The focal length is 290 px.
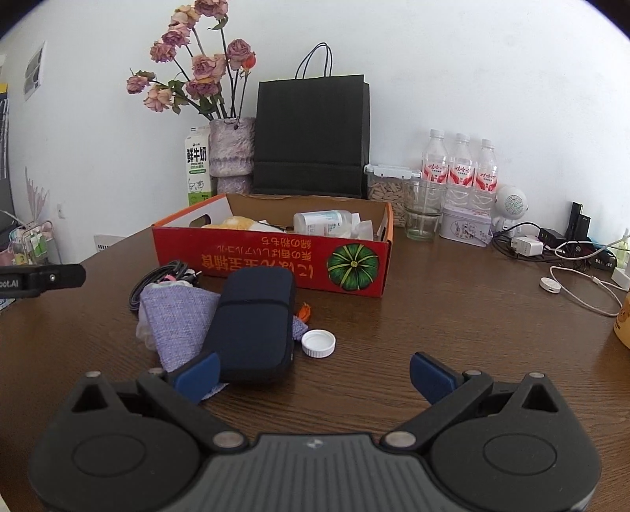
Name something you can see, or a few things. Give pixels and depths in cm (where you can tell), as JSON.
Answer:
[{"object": "lilac cloth bag", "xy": [177, 319], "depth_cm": 20.6}, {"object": "dark blue pouch", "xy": [252, 319], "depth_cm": 23.0}, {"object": "yellow cup", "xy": [624, 319]}, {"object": "red cardboard box", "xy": [272, 255], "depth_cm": 34.5}]

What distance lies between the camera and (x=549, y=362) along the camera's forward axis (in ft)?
0.754

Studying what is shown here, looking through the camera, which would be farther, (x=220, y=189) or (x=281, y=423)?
(x=220, y=189)

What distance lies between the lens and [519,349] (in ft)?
0.825

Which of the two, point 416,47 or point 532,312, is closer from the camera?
point 532,312

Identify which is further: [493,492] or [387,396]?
[387,396]

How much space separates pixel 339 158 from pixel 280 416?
52.4 centimetres

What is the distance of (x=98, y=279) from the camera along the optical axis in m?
0.378

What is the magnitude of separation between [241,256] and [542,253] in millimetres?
615

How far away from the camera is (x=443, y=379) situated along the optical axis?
0.323 ft

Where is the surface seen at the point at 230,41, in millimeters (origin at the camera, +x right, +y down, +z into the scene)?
(-240, -685, 585)

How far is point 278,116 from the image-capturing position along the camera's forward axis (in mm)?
573

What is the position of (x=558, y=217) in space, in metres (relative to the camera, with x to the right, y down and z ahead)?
(0.631, -0.175, 0.554)

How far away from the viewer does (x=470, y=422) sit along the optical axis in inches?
2.28

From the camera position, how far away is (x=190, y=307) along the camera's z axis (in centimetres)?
22.2

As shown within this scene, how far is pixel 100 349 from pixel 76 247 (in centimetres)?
147.2

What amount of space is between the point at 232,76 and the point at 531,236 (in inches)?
32.55

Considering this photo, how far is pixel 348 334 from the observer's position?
281mm
